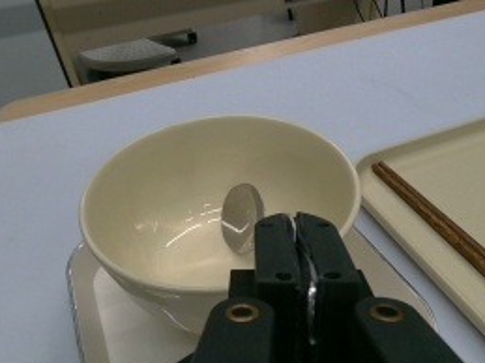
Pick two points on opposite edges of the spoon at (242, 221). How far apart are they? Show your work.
Real size: about 4.1 cm
Endpoints: (242, 184), (242, 253)
Size in the image = 253 - 184 = 69 px
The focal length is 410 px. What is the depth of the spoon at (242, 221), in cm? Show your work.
Distance = focal length * real size / size in the image = 410 * 4.1 / 69 = 24.4 cm
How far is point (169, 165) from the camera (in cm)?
22.1
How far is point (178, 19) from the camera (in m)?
1.352
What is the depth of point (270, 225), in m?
0.112
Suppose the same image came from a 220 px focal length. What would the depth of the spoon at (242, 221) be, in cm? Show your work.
Distance = focal length * real size / size in the image = 220 * 4.1 / 69 = 13.1 cm
